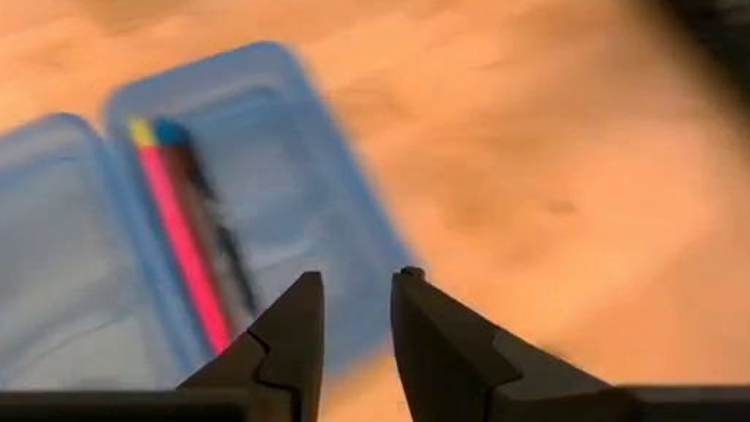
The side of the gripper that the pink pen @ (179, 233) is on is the left.
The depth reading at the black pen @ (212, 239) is 12in.
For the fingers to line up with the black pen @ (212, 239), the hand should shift 3in left.
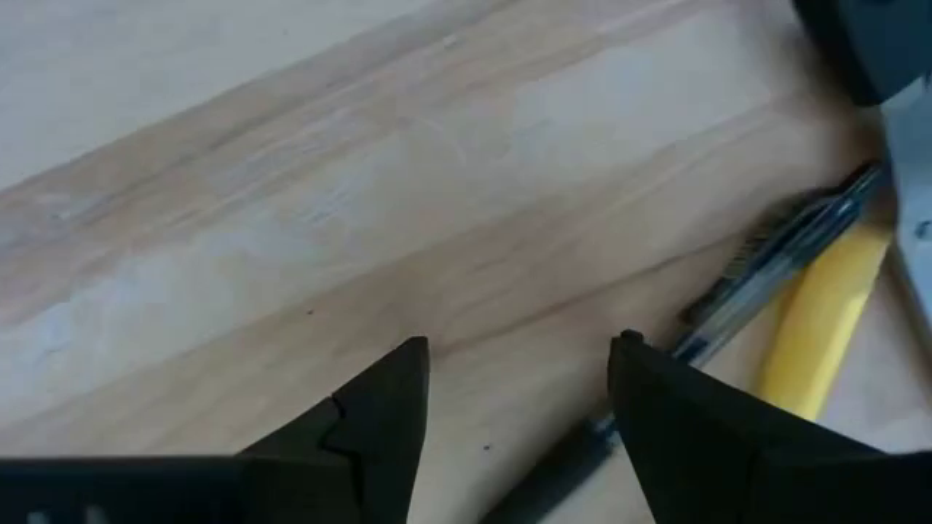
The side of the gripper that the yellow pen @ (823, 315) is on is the right.
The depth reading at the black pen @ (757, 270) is 5in.
